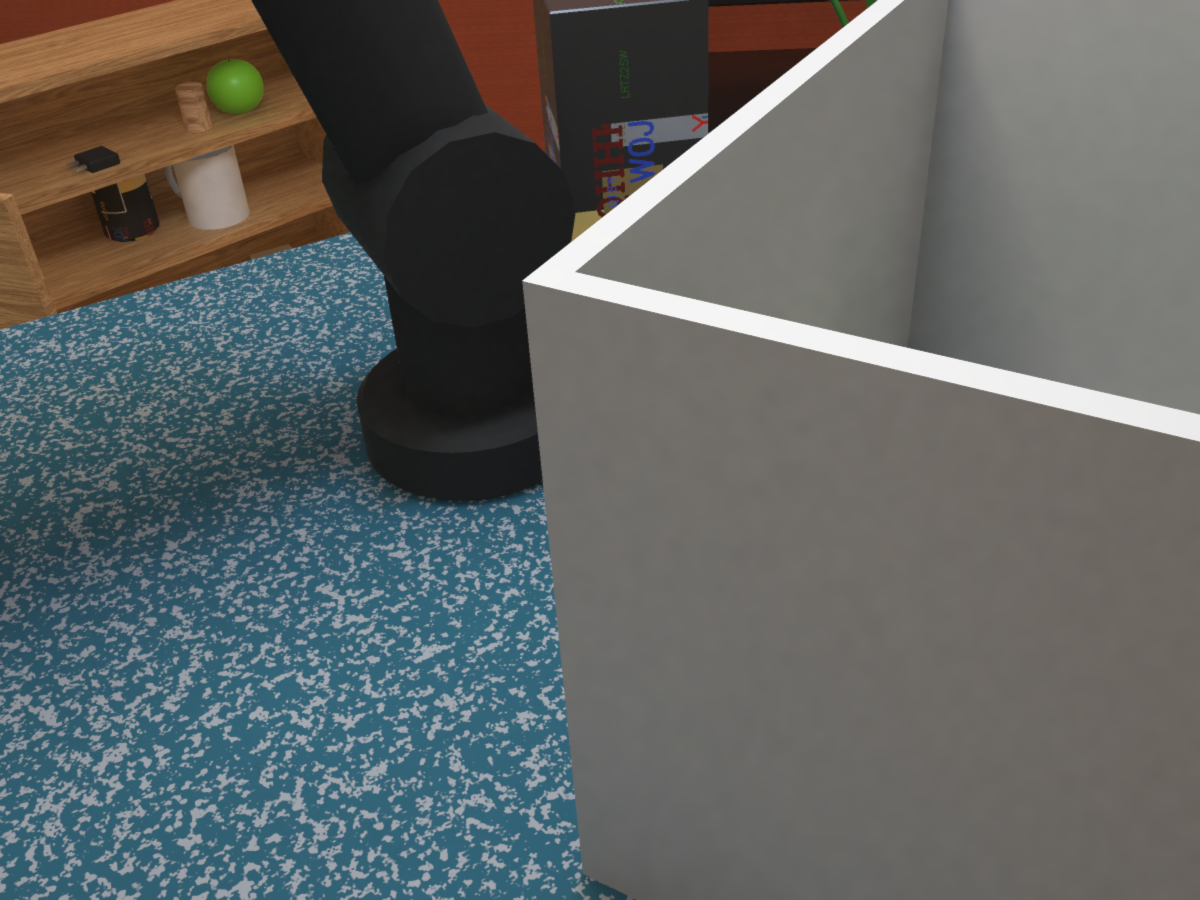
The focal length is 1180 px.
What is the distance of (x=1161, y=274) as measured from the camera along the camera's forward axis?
48.0 cm

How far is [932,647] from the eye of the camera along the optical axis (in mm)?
257

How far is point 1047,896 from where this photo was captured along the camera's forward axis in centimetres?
28.1

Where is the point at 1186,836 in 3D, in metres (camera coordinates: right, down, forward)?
(0.124, 0.082, 0.249)

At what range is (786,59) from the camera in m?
2.078

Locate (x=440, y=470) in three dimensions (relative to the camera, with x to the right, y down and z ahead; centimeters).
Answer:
(-7.3, 0.9, 54.1)

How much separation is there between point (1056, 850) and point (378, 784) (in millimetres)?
241

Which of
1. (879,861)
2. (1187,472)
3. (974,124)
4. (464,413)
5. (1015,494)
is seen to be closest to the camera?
(1187,472)

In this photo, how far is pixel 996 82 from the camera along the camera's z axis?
47.3cm

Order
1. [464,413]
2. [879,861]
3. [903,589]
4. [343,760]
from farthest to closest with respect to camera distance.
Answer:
[464,413] → [343,760] → [879,861] → [903,589]

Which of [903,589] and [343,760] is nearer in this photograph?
[903,589]

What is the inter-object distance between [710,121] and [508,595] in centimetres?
149.0

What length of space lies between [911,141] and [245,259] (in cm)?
163.3

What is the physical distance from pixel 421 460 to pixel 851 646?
1.007 ft

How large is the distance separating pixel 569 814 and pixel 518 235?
0.233 metres

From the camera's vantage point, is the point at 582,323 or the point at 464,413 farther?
the point at 464,413

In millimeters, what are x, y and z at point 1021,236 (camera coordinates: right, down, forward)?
(179, -91, 502)

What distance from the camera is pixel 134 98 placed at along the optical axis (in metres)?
1.706

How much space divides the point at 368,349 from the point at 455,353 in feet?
0.518

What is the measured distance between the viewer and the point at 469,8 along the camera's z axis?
2749 millimetres

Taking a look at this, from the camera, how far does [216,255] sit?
1897 millimetres

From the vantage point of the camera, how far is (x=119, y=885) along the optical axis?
0.396m

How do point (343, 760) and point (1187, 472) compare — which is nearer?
point (1187, 472)
